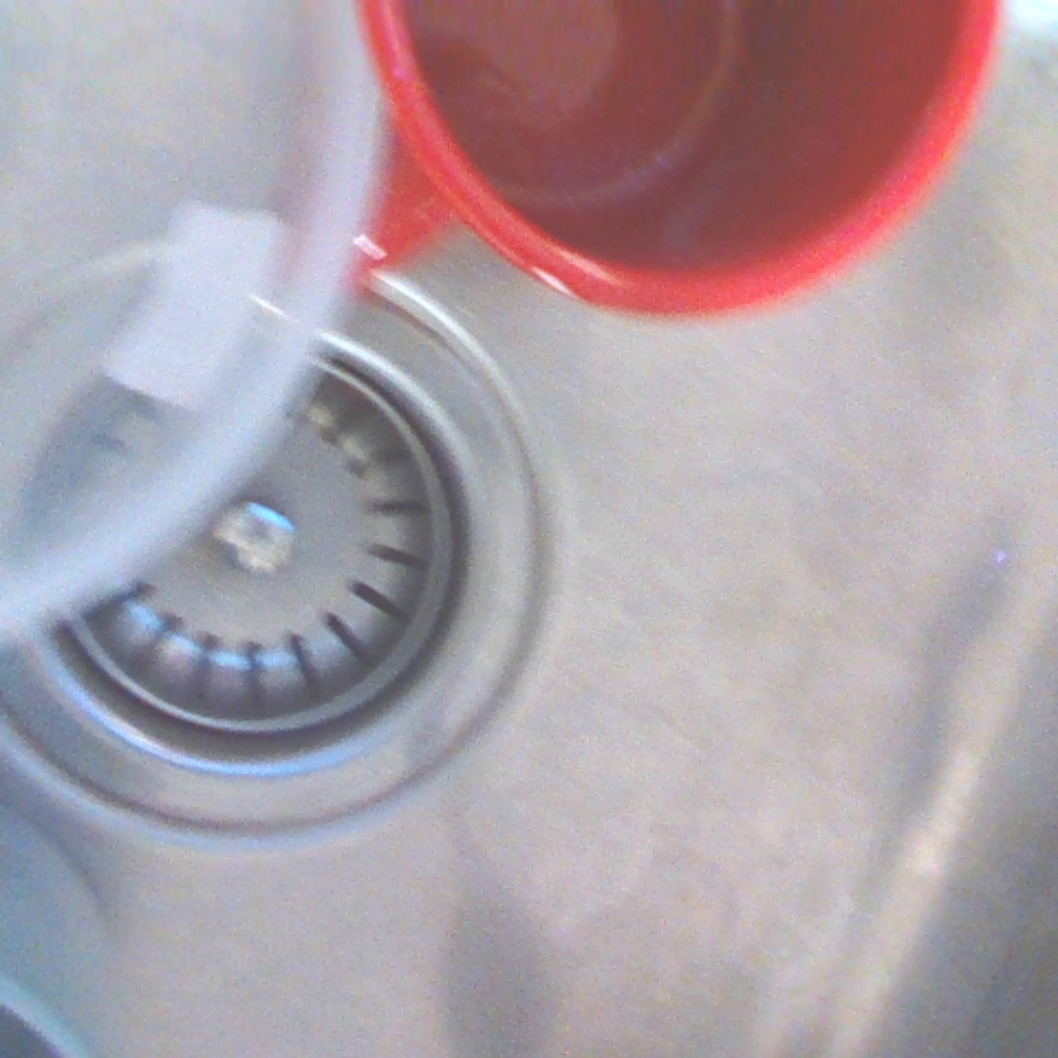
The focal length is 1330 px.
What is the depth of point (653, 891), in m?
0.300
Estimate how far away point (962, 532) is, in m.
0.296
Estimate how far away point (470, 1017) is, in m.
0.296
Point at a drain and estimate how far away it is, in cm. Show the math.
Location: (254, 574)
Opposite edges: (118, 807), (523, 414)
Size in pixels = sqrt((523 - 118)**2 + (807 - 414)**2) = 564 px
Actual size ~ 11.4 cm
Depth = focal length * actual size / size in pixels = 1330 * 11.4 / 564 = 26.9 cm
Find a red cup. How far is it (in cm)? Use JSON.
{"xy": [686, 133], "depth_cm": 25.3}
